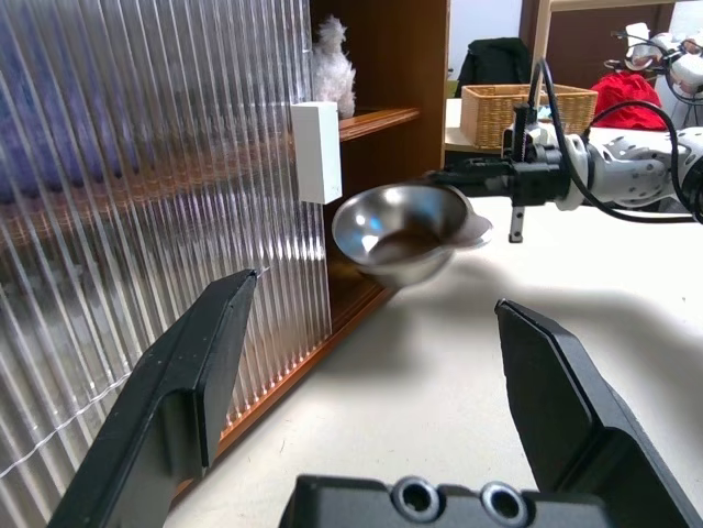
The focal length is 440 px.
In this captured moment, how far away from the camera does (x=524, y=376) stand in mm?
94

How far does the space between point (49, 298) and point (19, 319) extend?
11 millimetres

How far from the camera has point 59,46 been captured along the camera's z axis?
0.474ft

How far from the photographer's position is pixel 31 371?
155mm

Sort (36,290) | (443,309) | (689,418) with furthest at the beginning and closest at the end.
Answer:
1. (443,309)
2. (689,418)
3. (36,290)

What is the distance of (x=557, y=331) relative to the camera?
3.44 inches

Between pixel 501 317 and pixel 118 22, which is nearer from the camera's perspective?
pixel 501 317

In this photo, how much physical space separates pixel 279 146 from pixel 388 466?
192 mm

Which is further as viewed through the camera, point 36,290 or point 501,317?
point 36,290

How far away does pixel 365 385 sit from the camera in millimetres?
307

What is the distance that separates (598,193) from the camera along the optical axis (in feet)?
1.179

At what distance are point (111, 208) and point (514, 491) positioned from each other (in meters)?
0.169

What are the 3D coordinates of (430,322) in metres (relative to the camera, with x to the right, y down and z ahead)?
(0.067, 0.049, 0.369)

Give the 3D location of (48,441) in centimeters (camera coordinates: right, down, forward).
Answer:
(-11.8, 6.9, 16.6)

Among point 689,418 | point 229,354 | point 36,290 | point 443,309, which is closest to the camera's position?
point 229,354

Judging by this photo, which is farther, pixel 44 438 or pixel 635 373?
pixel 635 373

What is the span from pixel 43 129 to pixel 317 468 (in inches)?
8.31

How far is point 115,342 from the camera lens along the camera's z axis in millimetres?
181

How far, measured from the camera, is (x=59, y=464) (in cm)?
17.1

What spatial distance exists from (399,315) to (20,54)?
1.005 ft

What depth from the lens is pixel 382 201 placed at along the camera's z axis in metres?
0.368

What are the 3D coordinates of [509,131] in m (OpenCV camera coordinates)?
(0.145, -0.123, 0.396)
